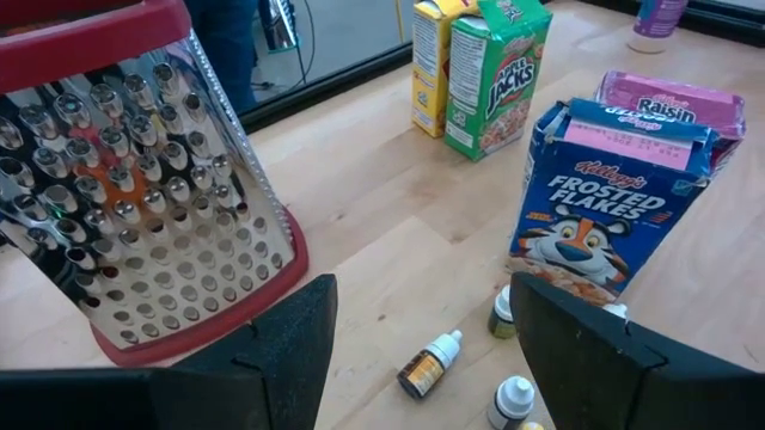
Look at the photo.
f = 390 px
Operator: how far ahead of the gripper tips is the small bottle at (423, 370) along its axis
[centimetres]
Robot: 8.1
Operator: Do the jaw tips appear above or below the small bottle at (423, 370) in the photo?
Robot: above
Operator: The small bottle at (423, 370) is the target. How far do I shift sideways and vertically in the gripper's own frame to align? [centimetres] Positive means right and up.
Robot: (1.1, -10.1)
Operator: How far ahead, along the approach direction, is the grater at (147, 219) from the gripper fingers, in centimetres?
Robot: 8.9
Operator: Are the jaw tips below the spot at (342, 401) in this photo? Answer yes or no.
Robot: no
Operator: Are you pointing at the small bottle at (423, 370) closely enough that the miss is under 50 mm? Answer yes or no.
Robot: no
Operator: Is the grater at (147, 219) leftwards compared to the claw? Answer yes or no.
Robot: yes
